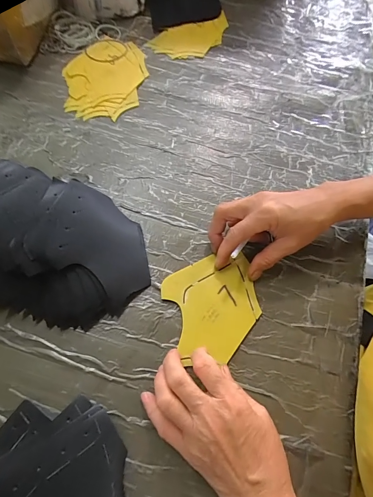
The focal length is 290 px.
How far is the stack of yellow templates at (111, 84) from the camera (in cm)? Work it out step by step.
Opposite edges: (62, 74), (149, 74)
True size: about 13.3 cm
Size in the image = 149 - 62 = 87 px
Distance = focal length * true size / size in the image = 290 * 13.3 / 87 = 44.3 cm
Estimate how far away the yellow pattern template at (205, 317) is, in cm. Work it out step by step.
Opposite edges: (195, 262), (227, 363)
True size: about 11.6 cm
Size in the image = sqrt((227 - 195)^2 + (363 - 262)^2) = 106 px
Distance = focal length * true size / size in the image = 290 * 11.6 / 106 = 31.7 cm
